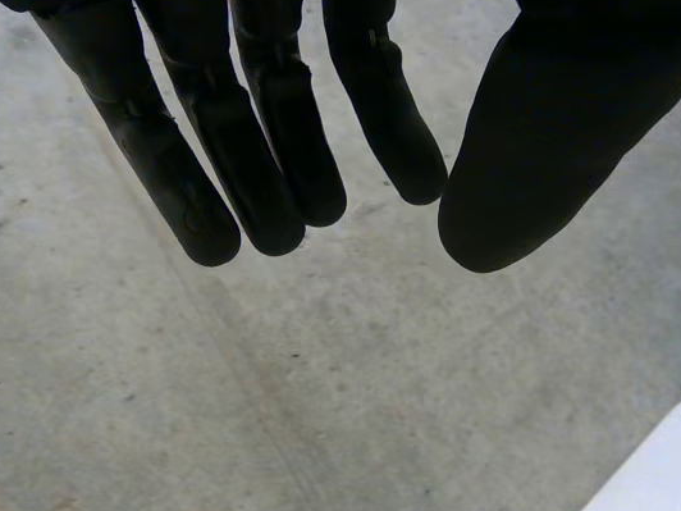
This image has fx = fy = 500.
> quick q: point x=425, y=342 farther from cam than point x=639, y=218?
No.
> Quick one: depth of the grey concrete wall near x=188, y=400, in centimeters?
64.5 centimetres.
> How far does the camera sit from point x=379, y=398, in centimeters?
71.4 centimetres.
